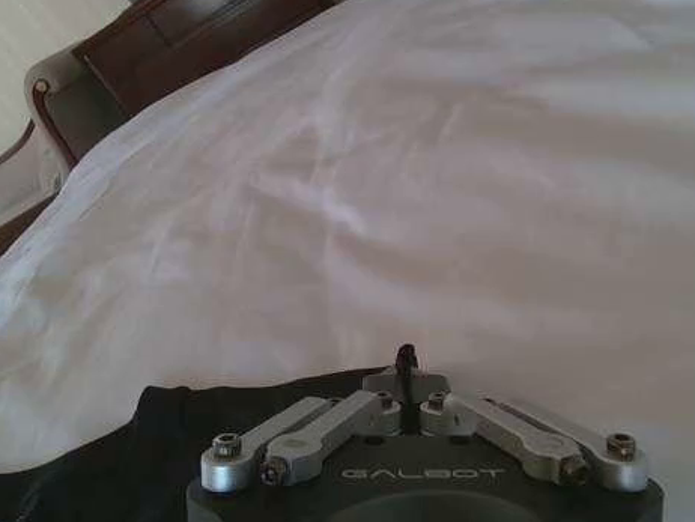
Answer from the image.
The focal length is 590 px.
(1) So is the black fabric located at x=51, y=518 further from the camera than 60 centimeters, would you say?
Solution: No.
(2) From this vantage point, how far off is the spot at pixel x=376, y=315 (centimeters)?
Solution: 32.0 centimeters.
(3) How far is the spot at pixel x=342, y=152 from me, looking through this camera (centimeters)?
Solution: 49.3 centimeters.
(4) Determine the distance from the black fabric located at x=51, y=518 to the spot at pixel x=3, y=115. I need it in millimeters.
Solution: 3693 millimeters.
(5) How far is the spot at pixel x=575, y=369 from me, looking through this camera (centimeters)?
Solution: 22.1 centimeters.
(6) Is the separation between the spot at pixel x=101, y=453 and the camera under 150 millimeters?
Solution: No.
